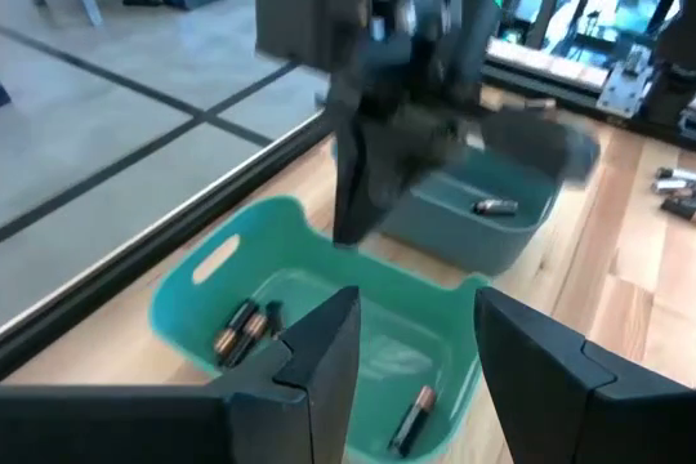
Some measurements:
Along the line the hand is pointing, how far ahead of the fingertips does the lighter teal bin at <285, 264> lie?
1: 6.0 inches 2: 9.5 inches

2

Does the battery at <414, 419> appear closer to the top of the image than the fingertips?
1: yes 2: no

2

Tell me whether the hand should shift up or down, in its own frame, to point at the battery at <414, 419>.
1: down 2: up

1

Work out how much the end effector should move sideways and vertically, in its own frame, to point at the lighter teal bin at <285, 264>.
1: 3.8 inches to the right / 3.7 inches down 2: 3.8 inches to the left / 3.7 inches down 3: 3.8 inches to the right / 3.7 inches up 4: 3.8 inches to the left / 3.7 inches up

2

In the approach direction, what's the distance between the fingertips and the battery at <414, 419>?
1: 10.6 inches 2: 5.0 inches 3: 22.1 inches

2

